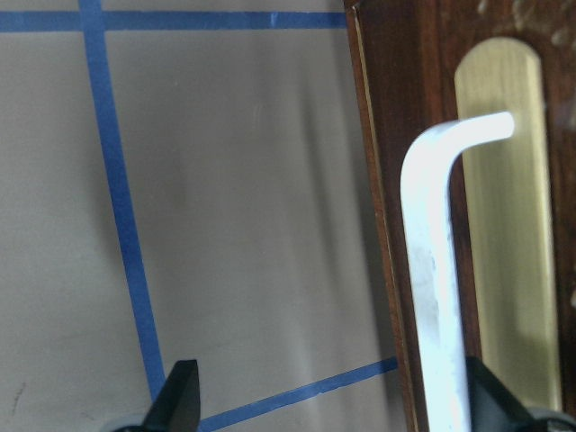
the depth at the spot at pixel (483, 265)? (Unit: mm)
169 millimetres.
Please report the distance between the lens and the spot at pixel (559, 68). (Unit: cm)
14.1 centimetres.
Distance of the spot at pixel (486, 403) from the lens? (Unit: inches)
4.7 inches.
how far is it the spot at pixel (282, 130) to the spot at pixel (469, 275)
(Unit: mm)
140 millimetres.
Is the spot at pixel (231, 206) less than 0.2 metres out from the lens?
No.
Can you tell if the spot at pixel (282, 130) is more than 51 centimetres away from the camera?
No.
